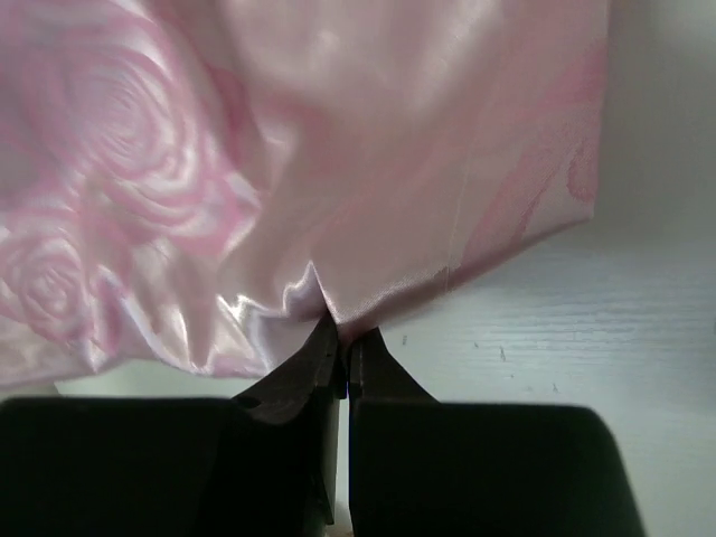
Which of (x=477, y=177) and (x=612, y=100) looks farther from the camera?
(x=477, y=177)

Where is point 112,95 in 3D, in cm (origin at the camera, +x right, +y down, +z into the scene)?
(-12.3, -8.2, 20.9)

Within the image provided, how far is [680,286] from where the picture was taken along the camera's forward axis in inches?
4.96

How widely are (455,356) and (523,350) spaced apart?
30mm

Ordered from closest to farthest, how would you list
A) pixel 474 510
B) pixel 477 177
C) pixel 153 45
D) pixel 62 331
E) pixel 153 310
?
pixel 474 510 → pixel 477 177 → pixel 153 45 → pixel 153 310 → pixel 62 331

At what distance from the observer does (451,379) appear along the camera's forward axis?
7.61 inches

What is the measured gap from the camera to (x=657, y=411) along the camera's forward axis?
0.144 meters

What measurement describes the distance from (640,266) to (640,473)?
0.081 meters

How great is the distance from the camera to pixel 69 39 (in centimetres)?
20.5

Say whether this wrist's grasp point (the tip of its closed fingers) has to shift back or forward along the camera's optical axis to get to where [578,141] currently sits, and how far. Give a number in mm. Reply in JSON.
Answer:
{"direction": "back", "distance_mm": 22}

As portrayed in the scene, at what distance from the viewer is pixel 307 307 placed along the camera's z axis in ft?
0.492

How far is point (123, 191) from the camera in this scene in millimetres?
234

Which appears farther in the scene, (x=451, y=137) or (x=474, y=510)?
(x=451, y=137)

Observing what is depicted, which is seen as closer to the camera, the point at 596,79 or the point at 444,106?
the point at 596,79

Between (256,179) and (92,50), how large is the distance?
0.332 feet

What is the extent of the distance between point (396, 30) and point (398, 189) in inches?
2.09

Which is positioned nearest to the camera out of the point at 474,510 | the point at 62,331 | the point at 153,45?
the point at 474,510

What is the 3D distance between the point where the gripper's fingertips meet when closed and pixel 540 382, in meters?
0.078

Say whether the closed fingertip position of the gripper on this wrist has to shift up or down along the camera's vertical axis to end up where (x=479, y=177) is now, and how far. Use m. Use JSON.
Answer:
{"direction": "up", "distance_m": 0.048}

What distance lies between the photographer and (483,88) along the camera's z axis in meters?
0.139

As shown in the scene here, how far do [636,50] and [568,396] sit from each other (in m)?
0.115

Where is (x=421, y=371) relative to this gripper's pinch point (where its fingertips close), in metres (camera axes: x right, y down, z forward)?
(0.030, 0.030, 0.053)

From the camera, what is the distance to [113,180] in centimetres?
23.4

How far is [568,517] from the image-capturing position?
0.028 m

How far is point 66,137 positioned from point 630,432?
0.298 meters

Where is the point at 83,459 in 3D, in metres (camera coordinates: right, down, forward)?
(-0.020, 0.014, 0.031)

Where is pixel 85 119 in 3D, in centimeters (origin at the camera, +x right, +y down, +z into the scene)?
(-14.6, -7.5, 22.4)
